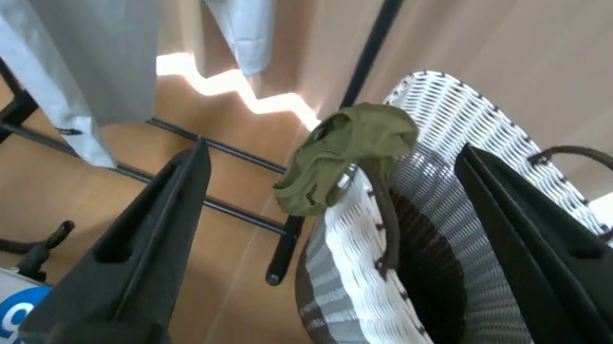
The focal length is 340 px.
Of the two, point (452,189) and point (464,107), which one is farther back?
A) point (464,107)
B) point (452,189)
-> B) point (452,189)
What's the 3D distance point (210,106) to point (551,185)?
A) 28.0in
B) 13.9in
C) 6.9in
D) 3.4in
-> A) 28.0in
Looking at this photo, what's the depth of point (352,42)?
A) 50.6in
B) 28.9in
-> B) 28.9in
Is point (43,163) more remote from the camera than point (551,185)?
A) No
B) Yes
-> B) Yes
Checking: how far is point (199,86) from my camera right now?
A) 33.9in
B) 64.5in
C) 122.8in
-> A) 33.9in
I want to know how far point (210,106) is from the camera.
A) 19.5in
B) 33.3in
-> B) 33.3in
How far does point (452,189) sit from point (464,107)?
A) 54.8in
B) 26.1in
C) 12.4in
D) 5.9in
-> D) 5.9in
